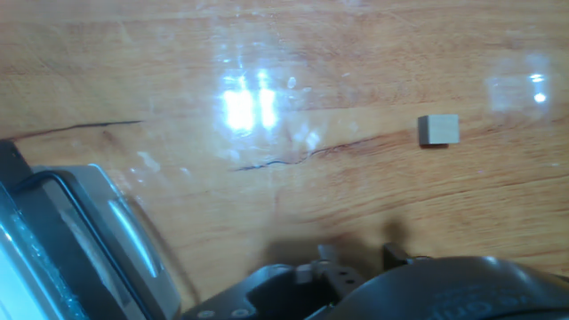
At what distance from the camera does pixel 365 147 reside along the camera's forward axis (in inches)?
16.87

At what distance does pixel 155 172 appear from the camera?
416mm

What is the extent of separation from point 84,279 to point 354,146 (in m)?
0.278

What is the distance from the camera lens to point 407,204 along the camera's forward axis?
1.415 ft

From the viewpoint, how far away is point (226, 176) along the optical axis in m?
0.420

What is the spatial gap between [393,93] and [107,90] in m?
0.298

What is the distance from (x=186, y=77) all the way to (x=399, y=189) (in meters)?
0.254

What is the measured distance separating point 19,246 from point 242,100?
0.808 ft

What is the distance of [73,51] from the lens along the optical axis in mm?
410

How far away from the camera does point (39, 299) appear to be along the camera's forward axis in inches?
8.65

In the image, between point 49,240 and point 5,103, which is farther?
point 5,103

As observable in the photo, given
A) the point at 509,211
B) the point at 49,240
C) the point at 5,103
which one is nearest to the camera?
the point at 49,240

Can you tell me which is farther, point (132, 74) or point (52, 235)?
point (132, 74)

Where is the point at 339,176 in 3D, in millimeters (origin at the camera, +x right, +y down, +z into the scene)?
(52, 16, 427)

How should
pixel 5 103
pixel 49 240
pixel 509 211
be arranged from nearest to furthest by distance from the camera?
pixel 49 240 < pixel 5 103 < pixel 509 211

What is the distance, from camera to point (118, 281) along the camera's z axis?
0.954ft

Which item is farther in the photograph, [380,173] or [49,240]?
[380,173]

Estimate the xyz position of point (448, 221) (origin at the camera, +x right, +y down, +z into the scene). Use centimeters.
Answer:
(17.0, 6.5, 43.4)

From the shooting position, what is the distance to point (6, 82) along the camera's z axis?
0.406m

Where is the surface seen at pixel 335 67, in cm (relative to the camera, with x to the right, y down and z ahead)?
(4.8, -10.0, 42.7)

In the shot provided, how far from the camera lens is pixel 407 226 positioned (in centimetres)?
43.1

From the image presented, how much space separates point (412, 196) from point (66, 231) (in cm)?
32.4

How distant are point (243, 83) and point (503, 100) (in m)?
0.282
